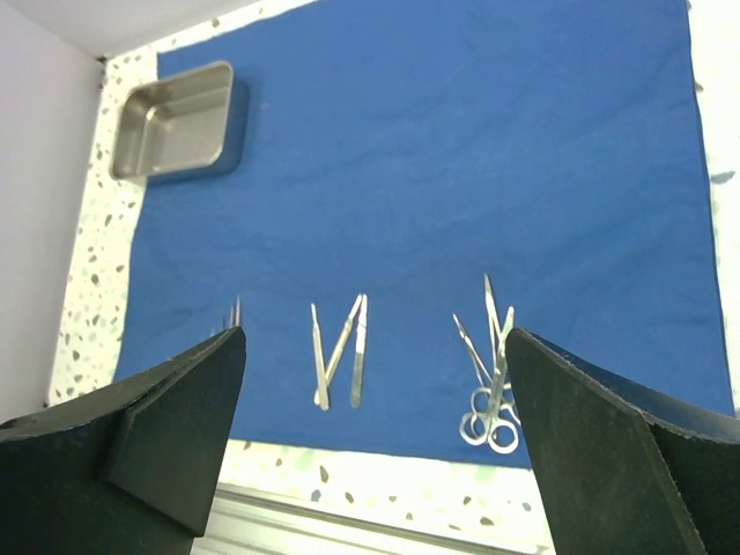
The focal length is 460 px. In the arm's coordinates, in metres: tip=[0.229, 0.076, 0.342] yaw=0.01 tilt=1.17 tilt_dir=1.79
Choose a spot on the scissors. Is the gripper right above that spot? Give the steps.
Scissors: pixel (481, 424)
Where the gripper would land: (526, 380)
Gap right in the image: about -0.044 m
Gap up in the image: about -0.042 m
Image right, in the arm's axes = (cos(yaw), sin(yaw)) = (cos(0.01), sin(0.01)) = (1.000, 0.010)
Image up, in the arm's axes = (-sin(yaw), cos(yaw)) = (-0.010, 1.000)
Move = gap right * image right + gap up * image up = -0.044 * (1.000, 0.010) + (-0.042) * (-0.010, 1.000) = (-0.044, -0.042) m
Target = tip + move = (0.229, 0.076) + (-0.044, -0.042) = (0.185, 0.034) m
Distance to move = sqrt((-0.044)^2 + (-0.042)^2) = 0.061 m
Lined up (within 0.02 m)? 0.061 >= 0.02, so no
